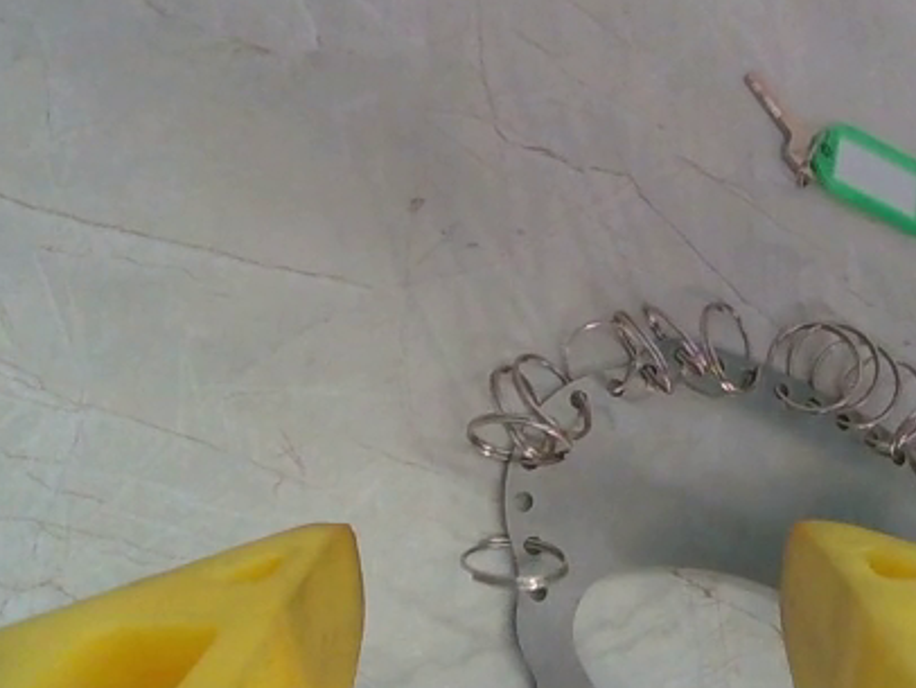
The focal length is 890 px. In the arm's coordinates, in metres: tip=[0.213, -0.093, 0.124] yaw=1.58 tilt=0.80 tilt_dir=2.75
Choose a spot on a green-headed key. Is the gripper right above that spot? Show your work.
Green-headed key: pixel (860, 168)
Spot straight below the gripper: (383, 526)
Error right in the picture ~ 0.127 m
Error up in the picture ~ 0.094 m
Picture right, in the arm's axes = (cos(yaw), sin(yaw)) = (cos(1.58), sin(1.58)) = (-0.009, 1.000)
Picture up, in the arm's axes = (-sin(yaw), cos(yaw)) = (-1.000, -0.009)
Move = error right * picture right + error up * picture up = 0.127 * (-0.009, 1.000) + 0.094 * (-1.000, -0.009) = (-0.095, 0.126) m
Target = tip + move = (0.213, -0.093) + (-0.095, 0.126) = (0.118, 0.033) m
Distance to move = sqrt((-0.095)**2 + 0.126**2) = 0.158 m
Lined up (within 0.02 m)? 0.158 >= 0.02, so no
